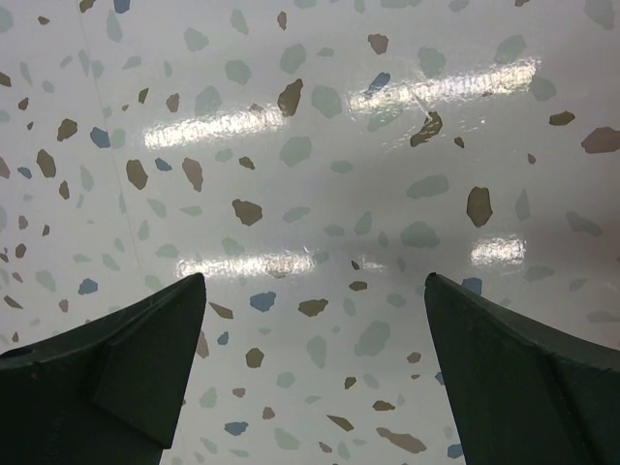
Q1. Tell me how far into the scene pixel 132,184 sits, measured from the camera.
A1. about 241 mm

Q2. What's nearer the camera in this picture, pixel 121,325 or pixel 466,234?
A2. pixel 121,325

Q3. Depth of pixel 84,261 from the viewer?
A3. about 265 mm

